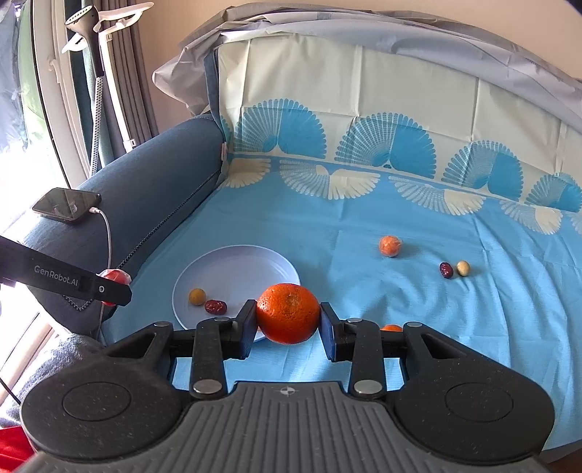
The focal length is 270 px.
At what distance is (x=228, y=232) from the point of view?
20.73 inches

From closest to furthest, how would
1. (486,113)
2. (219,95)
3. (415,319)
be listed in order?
1. (415,319)
2. (486,113)
3. (219,95)

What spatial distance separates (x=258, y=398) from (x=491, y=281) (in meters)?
0.500

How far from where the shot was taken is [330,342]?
9.7 centimetres

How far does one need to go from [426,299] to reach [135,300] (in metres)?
0.458

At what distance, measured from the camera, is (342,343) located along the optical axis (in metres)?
0.091

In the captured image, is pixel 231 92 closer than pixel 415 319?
No

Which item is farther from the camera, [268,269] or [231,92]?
[231,92]

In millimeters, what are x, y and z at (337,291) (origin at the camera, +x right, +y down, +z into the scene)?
(73, 73, 409)

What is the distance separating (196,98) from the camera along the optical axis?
0.726 metres

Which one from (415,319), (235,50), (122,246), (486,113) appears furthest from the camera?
(235,50)

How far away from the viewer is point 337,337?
3.68 inches

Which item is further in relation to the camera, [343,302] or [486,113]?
[486,113]

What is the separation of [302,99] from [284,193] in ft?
0.833

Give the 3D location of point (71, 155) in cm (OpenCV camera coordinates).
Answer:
(-92.7, -37.6, 83.8)

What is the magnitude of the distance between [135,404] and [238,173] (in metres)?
0.729

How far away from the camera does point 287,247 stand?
0.496 meters

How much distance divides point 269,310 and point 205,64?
783 millimetres

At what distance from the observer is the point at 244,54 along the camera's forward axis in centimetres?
60.5

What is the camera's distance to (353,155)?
2.190 feet

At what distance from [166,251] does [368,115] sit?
0.558 m

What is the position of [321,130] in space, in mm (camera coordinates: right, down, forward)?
(83, -292, 656)

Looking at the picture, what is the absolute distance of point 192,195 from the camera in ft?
1.978
